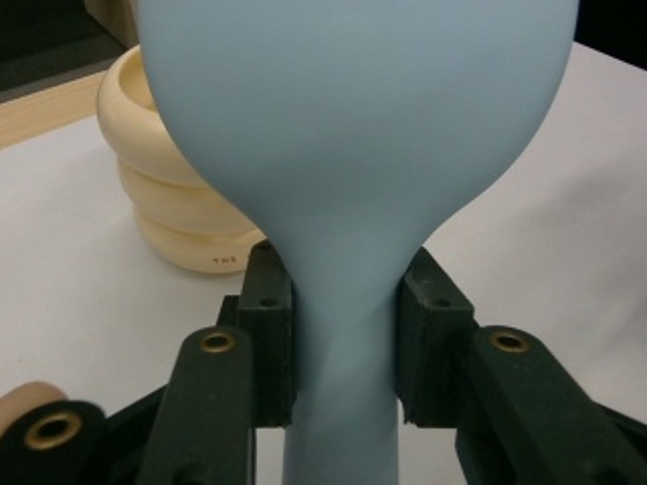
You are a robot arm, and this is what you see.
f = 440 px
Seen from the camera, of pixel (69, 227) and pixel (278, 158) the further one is pixel (69, 227).
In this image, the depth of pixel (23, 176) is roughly 286 millimeters.
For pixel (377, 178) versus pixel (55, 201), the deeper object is pixel (55, 201).
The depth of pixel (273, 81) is 67 millimeters.
